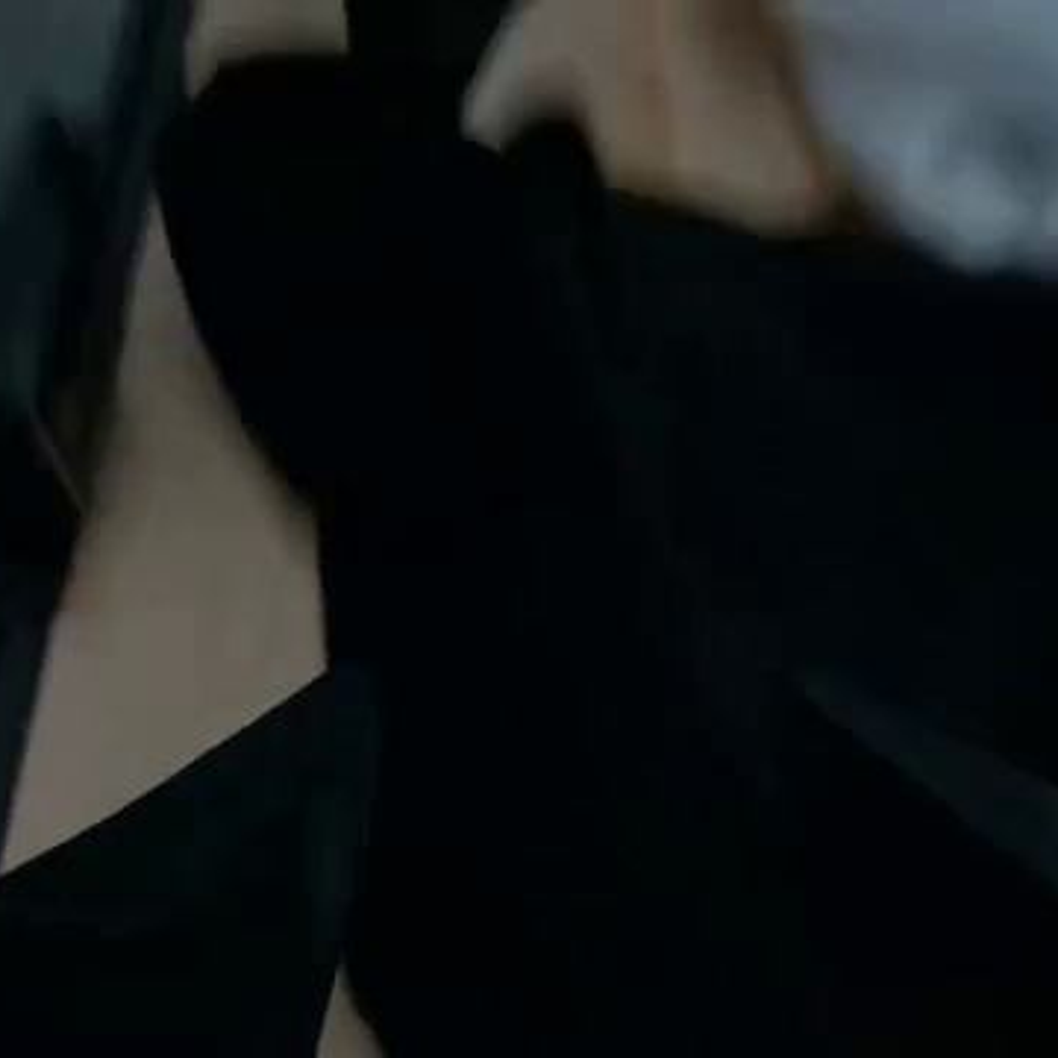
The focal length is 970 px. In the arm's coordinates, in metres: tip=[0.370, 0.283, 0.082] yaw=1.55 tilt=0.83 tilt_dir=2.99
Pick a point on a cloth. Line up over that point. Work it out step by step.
Cloth: at (712, 589)
Going straight down, the gripper lands at: (468, 825)
Error right in the image ≈ 0.056 m
Error up in the image ≈ 0.055 m
Image right, in the arm's axes = (cos(yaw), sin(yaw)) = (cos(1.55), sin(1.55)) = (0.021, 1.000)
Image up, in the arm's axes = (-sin(yaw), cos(yaw)) = (-1.000, 0.021)
Move = error right * image right + error up * image up = 0.056 * (0.021, 1.000) + 0.055 * (-1.000, 0.021) = (-0.054, 0.057) m
Target = tip + move = (0.370, 0.283) + (-0.054, 0.057) = (0.316, 0.340) m
Distance to move = sqrt((-0.054)^2 + 0.057^2) = 0.079 m
Already lined up (within 0.02 m)? 0.079 >= 0.02, so no
